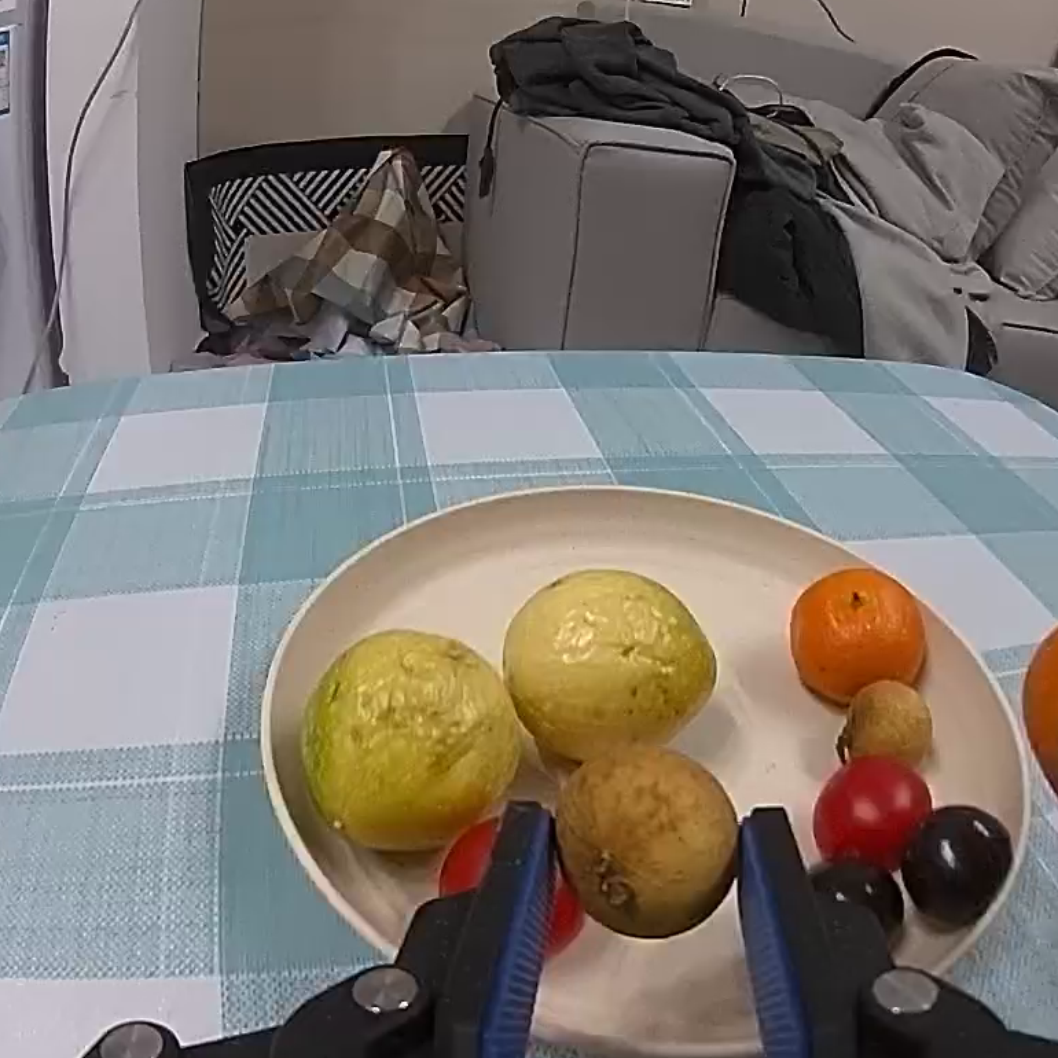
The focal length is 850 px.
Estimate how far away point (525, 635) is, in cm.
19.6
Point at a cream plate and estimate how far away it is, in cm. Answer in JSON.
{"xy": [669, 533], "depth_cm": 28.4}
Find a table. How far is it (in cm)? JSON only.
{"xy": [51, 629], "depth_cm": 22.7}
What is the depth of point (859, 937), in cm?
9.0
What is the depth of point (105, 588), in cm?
24.8
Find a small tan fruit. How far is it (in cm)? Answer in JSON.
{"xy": [889, 722], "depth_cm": 21.3}
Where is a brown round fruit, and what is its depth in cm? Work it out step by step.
Position in the image: (649, 859)
Endpoints: (645, 745), (645, 939)
Span in the image = 939 - 745 = 194 px
Actual span: about 2.7 cm
Depth = focal length * actual span / span in the image = 850 * 2.7 / 194 = 11.8 cm
